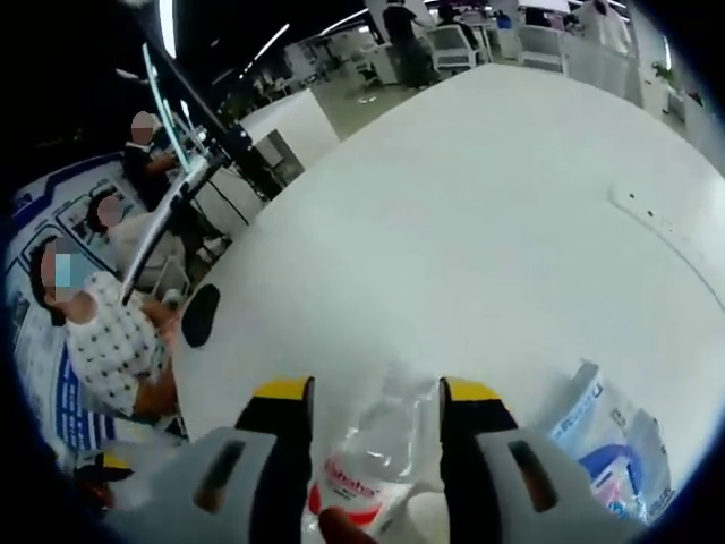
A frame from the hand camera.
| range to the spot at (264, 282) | 278 mm |
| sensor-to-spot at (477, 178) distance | 236 mm |
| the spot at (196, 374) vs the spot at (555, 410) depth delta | 141 mm |
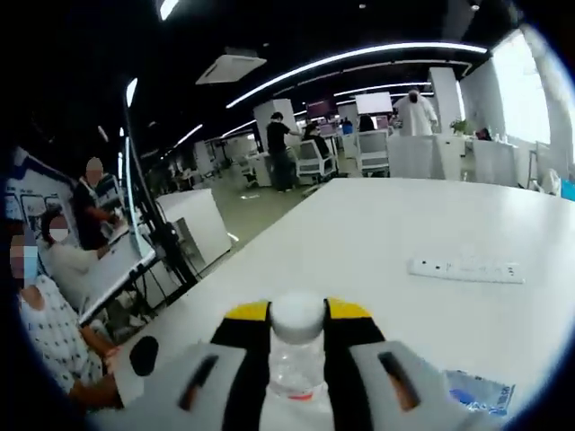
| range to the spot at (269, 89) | 4617 mm |
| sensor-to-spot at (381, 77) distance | 3841 mm |
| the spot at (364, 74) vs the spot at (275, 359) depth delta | 3711 mm |
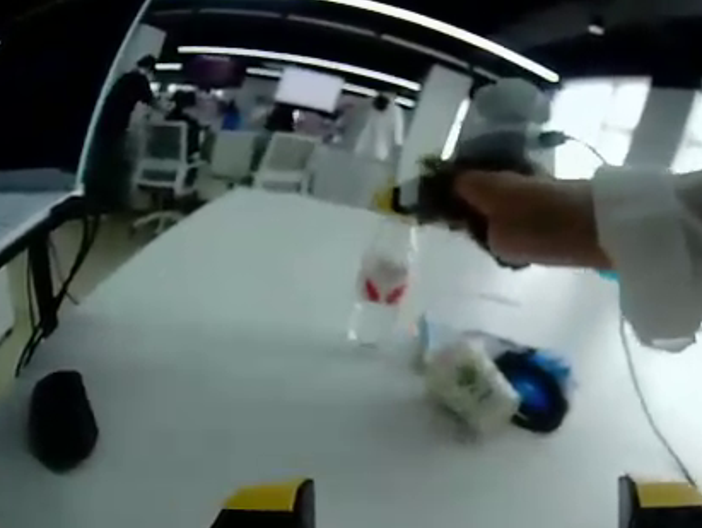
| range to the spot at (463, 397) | 306 mm |
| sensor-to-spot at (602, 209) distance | 157 mm |
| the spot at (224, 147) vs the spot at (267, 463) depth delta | 4543 mm |
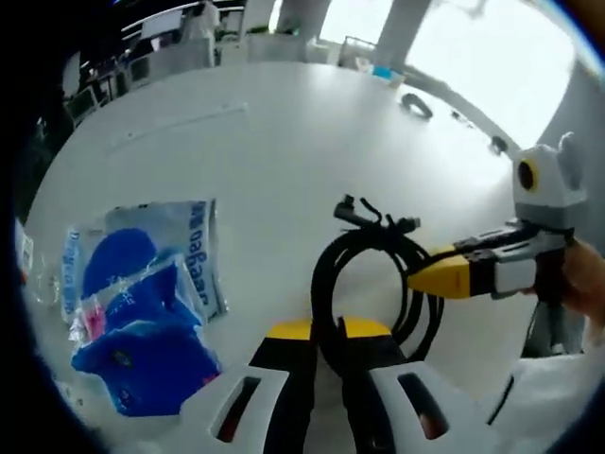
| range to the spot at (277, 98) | 341 mm |
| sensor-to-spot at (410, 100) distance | 544 mm |
